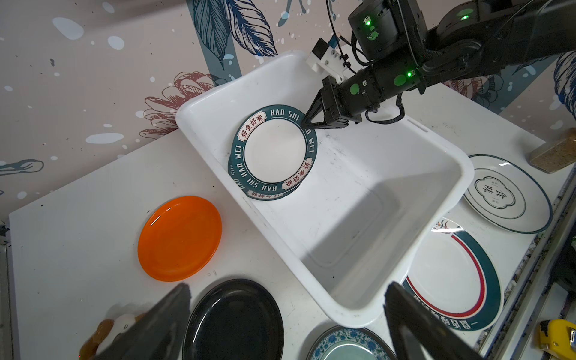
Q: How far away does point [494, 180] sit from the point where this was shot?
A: 18.4in
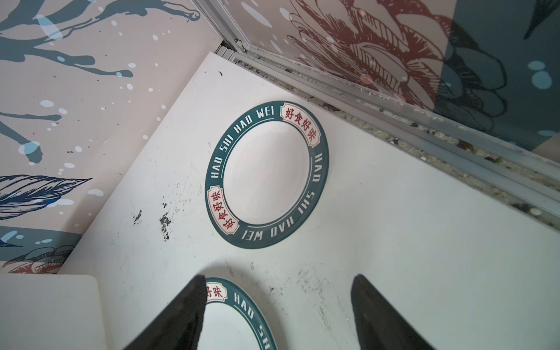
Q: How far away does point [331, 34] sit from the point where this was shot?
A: 9.1in
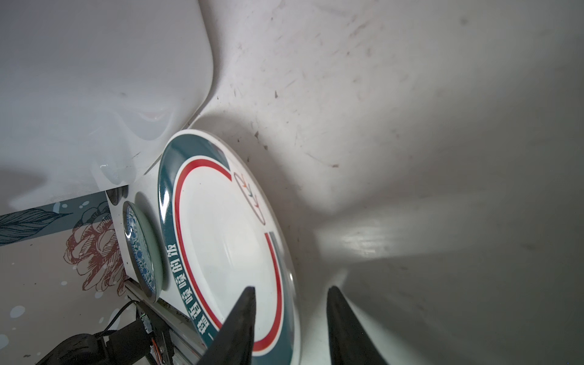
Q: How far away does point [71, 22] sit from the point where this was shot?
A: 2.9in
